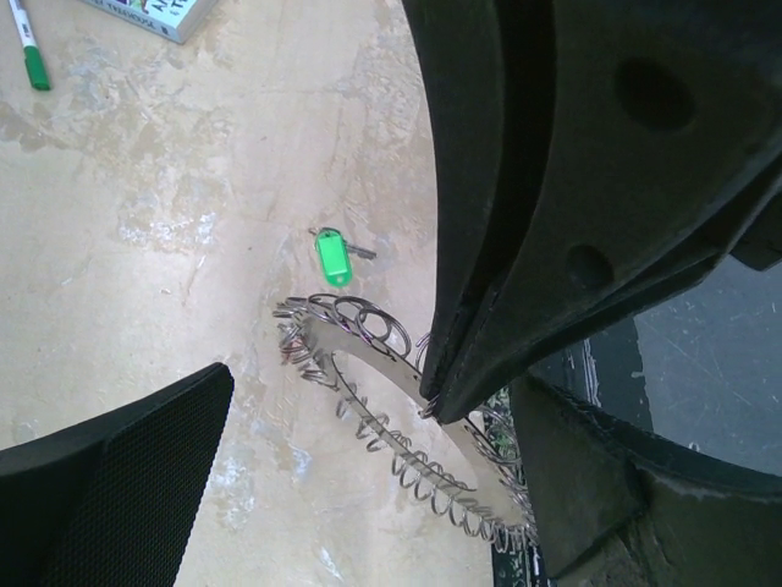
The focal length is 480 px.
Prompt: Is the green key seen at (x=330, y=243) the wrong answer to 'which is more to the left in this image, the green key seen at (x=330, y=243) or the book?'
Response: yes

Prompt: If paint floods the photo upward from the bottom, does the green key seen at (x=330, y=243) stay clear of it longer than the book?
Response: no

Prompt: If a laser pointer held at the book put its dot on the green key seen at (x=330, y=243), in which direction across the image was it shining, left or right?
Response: right

